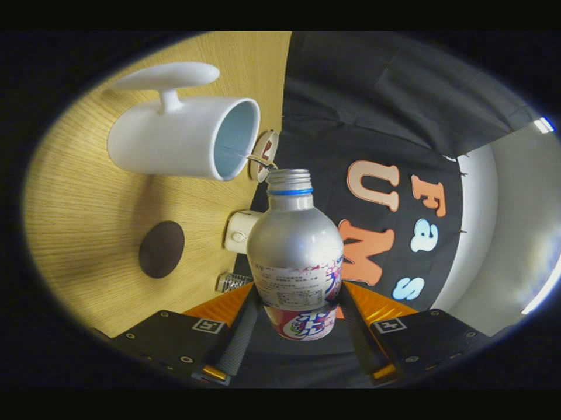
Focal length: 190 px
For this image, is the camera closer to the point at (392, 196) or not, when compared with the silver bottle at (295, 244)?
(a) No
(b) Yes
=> (a)
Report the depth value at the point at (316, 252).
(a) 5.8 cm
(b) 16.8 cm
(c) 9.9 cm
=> (c)
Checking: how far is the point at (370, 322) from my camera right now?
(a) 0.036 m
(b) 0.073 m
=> (b)
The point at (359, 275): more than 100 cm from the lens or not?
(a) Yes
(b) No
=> (b)
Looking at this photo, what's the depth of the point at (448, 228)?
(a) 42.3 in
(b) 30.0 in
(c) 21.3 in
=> (b)
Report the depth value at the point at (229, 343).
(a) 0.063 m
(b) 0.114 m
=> (a)
